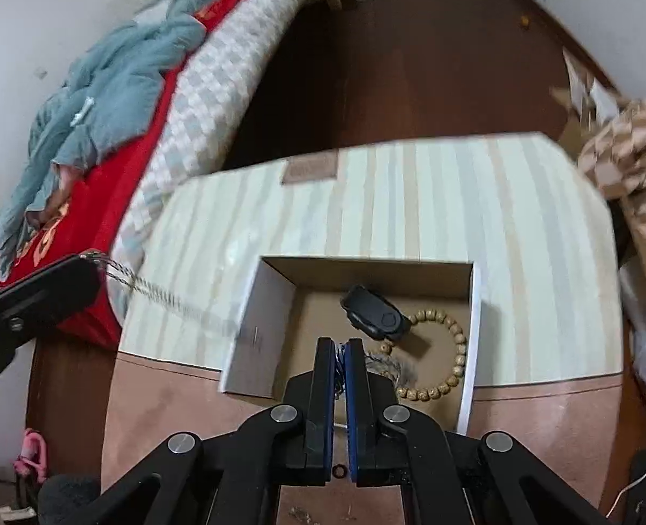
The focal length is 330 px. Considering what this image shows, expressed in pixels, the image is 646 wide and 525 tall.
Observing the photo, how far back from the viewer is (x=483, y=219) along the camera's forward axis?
0.289 meters

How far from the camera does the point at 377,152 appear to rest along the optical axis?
1.234ft

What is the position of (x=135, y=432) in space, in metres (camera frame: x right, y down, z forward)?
(-0.249, 0.221, 0.342)

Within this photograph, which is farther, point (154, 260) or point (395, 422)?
point (154, 260)

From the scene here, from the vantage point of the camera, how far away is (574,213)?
0.807ft

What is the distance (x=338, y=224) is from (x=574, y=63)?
2.610 feet

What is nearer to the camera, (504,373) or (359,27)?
(504,373)

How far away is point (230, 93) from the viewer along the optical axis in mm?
634

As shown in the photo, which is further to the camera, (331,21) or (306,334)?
(331,21)

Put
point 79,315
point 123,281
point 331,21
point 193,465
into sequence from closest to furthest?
point 193,465, point 123,281, point 79,315, point 331,21

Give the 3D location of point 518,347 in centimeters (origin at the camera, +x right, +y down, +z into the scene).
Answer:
(15.9, 7.0, 23.1)

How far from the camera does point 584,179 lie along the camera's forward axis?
0.818 ft

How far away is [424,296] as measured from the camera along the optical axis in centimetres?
27.4

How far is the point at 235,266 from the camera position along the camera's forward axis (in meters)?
0.384

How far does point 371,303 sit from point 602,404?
22.0 centimetres

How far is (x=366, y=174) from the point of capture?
14.47 inches

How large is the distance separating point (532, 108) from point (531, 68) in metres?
0.262

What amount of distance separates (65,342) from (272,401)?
5.357ft

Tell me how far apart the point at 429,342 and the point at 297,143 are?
40.68 inches

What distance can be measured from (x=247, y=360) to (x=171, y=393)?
0.525ft

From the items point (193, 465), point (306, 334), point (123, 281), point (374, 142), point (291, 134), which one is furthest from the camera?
point (291, 134)

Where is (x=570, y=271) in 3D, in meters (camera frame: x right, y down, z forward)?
(0.219, 0.008, 0.233)

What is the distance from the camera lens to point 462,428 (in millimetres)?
166
